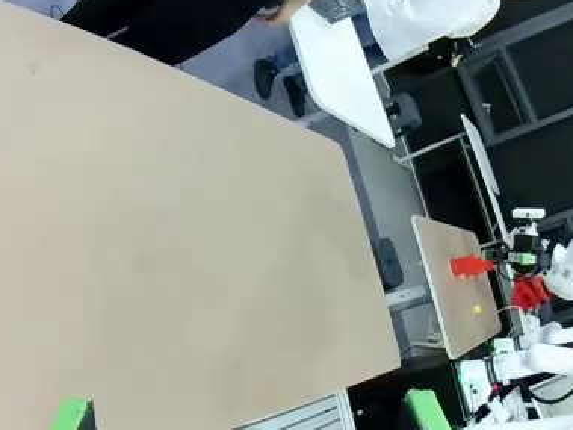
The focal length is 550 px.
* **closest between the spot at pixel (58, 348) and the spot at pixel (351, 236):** the spot at pixel (58, 348)
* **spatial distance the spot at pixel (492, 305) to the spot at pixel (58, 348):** 112.6 inches
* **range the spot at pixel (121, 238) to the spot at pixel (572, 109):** 190.4 inches
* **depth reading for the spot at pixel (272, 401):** 31.9 inches
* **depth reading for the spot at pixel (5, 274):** 20.1 inches
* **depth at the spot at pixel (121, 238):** 26.4 inches
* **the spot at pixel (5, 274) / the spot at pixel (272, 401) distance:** 18.2 inches
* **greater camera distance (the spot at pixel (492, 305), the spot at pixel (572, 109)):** the spot at pixel (572, 109)
